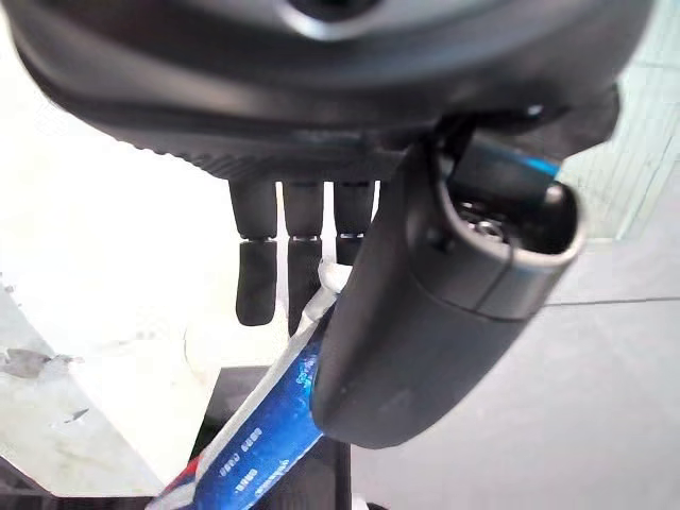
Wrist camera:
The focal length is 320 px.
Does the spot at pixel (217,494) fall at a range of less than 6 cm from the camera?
Nope
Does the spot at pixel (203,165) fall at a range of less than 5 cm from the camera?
Nope
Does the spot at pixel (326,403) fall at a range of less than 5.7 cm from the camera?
Nope
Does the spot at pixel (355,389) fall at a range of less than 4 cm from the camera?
Nope
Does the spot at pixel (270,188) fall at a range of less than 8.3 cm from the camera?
Nope
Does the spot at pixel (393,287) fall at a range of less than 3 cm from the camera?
Nope
